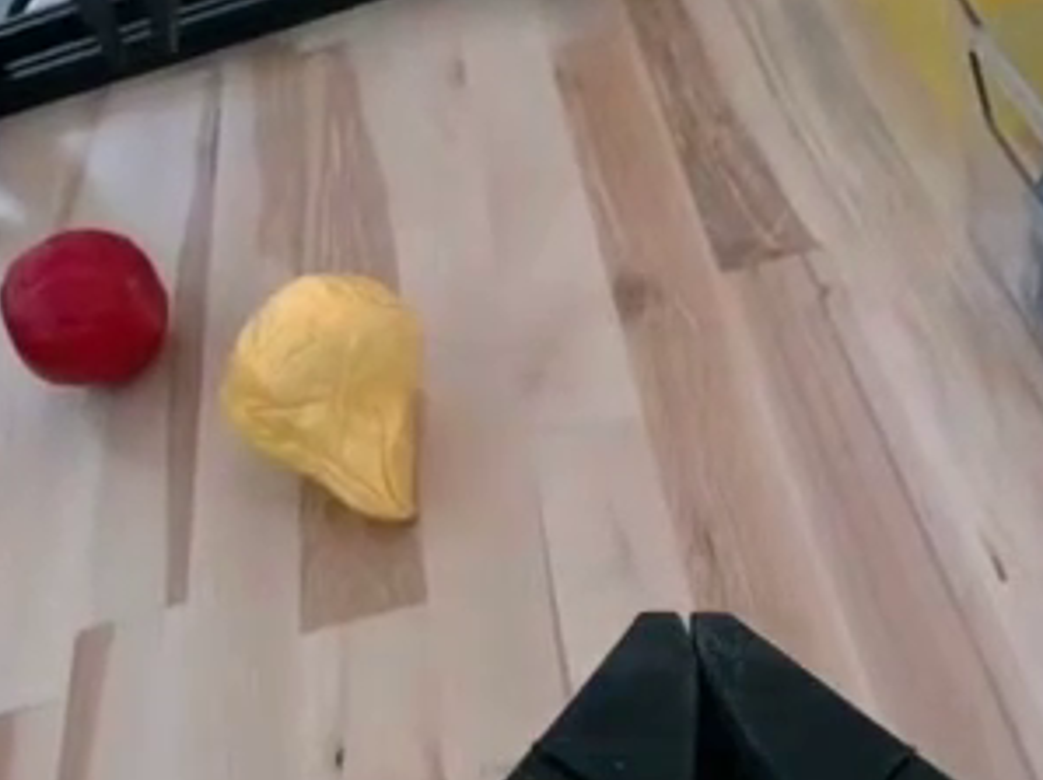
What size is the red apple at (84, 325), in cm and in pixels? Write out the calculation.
Real size ~ 6.3 cm
Edges: (84, 229), (84, 383)
Size in pixels = 383 - 229 = 154 px
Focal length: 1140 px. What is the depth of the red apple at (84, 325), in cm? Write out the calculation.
Distance from the camera = focal length * real size / size in pixels = 1140 * 6.3 / 154 = 46.6 cm
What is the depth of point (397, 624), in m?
0.387
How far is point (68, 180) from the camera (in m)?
0.599
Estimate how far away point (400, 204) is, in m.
0.526
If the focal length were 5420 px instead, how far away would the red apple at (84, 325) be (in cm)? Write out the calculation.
Distance from the camera = focal length * real size / size in pixels = 5420 * 6.3 / 154 = 221.7 cm
